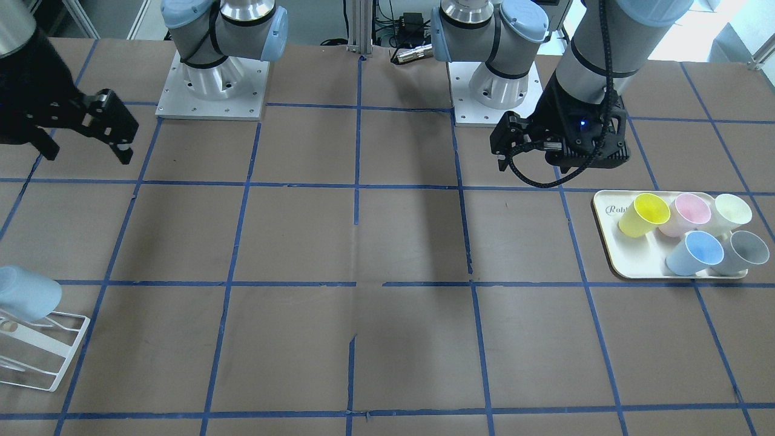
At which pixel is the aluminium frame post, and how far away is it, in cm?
(359, 32), 113.7 cm
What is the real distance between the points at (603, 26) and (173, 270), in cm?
83.3
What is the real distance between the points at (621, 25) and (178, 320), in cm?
82.2
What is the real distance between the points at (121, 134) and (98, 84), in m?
0.807
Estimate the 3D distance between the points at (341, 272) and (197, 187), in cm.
38.9
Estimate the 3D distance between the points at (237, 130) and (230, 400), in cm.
62.4
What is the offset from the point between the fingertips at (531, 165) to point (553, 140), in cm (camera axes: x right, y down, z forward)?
-0.3, -2.1, -8.7
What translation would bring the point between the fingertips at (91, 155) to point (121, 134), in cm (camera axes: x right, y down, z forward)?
7.2, -1.6, -5.4
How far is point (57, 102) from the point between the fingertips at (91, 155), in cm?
10.4
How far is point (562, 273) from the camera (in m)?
0.885
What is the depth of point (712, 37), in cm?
262.7
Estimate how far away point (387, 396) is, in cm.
74.9
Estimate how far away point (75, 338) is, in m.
0.769
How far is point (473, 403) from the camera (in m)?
0.749
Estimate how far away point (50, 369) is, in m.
0.744
